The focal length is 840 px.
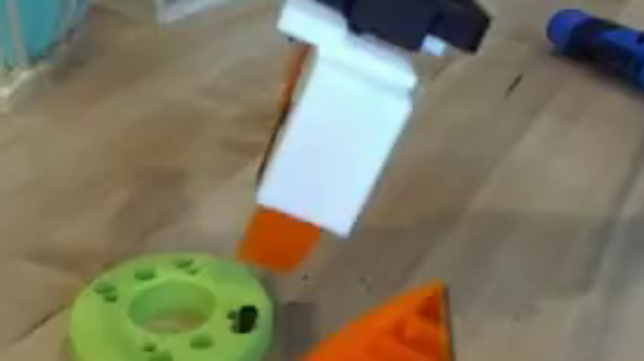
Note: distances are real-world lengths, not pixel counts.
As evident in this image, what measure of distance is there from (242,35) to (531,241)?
0.342m

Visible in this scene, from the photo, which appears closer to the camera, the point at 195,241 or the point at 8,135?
the point at 195,241

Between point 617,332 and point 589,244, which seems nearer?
point 617,332

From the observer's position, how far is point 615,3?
860 millimetres

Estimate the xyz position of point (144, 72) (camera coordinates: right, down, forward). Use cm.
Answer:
(-12.7, -7.8, 66.2)

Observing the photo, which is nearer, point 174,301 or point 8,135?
point 174,301

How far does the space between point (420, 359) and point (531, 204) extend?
0.402 meters

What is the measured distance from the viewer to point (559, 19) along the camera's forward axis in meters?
0.723

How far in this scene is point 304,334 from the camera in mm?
417

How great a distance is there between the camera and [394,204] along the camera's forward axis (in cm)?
51.8

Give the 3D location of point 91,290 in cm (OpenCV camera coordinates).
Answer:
(-10.5, 5.2, 41.2)

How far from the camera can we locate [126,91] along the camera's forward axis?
24.98 inches

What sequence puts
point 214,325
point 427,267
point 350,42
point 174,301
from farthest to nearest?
point 427,267 → point 174,301 → point 214,325 → point 350,42

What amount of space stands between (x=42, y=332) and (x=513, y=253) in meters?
0.249

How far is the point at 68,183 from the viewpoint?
1.731ft

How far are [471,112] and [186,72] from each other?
8.44 inches

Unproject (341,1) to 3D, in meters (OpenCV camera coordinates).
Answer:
(0.007, -0.059, 0.291)

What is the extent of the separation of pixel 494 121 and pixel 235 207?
0.217 meters

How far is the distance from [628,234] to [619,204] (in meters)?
0.034

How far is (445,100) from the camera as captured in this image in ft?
2.112

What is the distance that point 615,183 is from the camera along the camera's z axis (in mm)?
549

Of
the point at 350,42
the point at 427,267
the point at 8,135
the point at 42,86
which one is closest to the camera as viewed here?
the point at 350,42

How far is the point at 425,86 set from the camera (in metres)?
0.665
